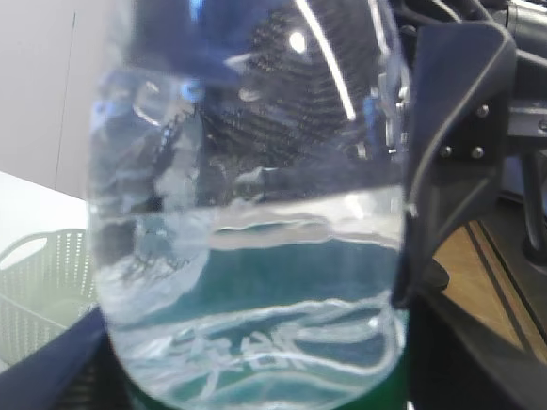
Q1. From the camera, how far is the point at column 462, row 356?
A1. approximately 0.3 feet

Q2. Compute the depth of the point at column 61, row 124 in camera coordinates.
A2. approximately 5.3 feet

Q3. i need the depth for the point at column 446, row 318
A3. approximately 0.3 feet

Q4. What's the depth of the point at column 47, row 294 in this frame?
A4. approximately 1.9 feet

Q5. Measure the straight-line distance from the point at column 57, row 93 to the point at column 61, row 124.
A5. approximately 0.4 feet

Q6. What's the range from the camera to the point at column 57, row 93?
A6. approximately 5.0 feet

Q7. Measure how far the point at column 84, row 9 and the point at column 462, row 356 are from each other.
A7. approximately 5.6 feet

Q8. distance the point at column 47, row 294 and the point at column 103, row 59
A8. approximately 4.4 feet

